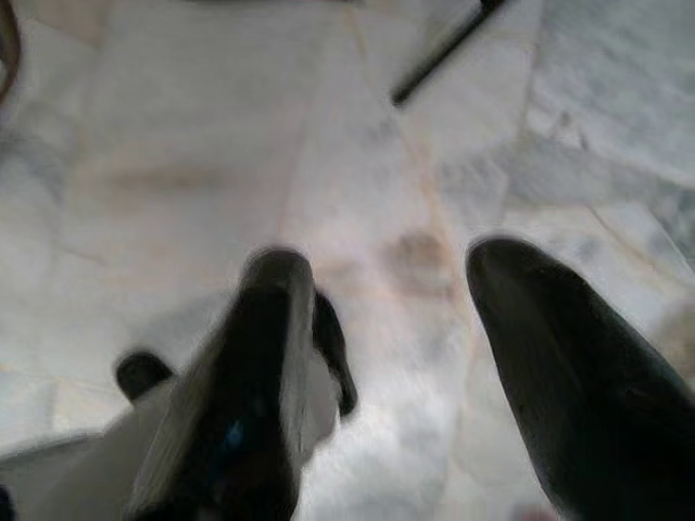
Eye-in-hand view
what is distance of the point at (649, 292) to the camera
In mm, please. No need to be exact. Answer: 674
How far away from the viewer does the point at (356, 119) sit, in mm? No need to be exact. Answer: 658
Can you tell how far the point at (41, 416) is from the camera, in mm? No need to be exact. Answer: 645
